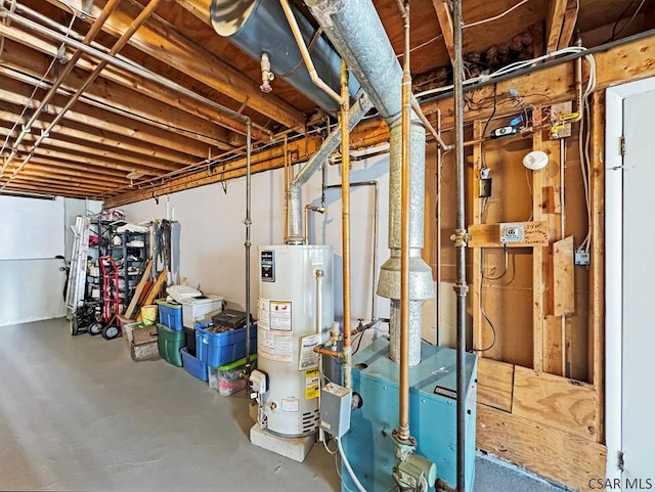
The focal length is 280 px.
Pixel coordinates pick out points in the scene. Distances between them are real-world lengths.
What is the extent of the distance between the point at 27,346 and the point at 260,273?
445 cm

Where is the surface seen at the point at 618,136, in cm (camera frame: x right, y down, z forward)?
(162, -61, 154)

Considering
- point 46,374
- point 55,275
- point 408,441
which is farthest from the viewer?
point 55,275

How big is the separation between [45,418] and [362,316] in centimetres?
271

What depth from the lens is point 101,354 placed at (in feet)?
12.0

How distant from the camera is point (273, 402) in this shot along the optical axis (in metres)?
1.96

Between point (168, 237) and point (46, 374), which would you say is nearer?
point (46, 374)

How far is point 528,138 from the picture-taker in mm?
1829

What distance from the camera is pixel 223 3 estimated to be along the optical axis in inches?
47.8

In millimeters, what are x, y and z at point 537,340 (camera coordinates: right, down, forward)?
(1320, 591, 1742)

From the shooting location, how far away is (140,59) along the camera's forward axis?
2.04 meters

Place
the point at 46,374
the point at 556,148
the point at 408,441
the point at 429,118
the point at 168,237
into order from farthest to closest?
1. the point at 168,237
2. the point at 46,374
3. the point at 429,118
4. the point at 556,148
5. the point at 408,441

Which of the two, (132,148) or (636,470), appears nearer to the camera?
(636,470)

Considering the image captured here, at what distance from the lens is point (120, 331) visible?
14.7ft

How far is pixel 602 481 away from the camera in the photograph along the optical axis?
5.09ft

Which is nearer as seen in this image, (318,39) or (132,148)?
(318,39)

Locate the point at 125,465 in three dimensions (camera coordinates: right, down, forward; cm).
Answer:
(-130, 142, 179)

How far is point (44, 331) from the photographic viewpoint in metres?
4.73

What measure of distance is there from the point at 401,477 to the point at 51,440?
97.7 inches

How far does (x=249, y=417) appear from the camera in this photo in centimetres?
231

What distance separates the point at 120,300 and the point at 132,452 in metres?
3.74

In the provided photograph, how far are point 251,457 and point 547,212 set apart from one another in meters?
2.52

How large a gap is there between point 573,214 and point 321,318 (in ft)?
5.66
